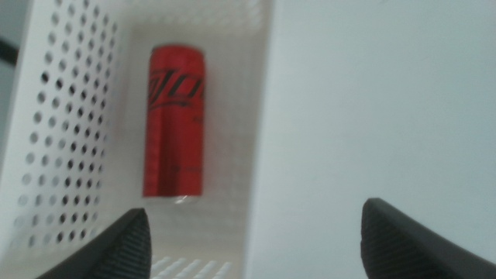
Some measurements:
How deep is the red can located at (175, 120) relative to the fingertips, in the gripper's pointing direction?
Estimated 8in.
Is the red can located at (175, 120) leftward or rightward of the gripper?
I'd say left.
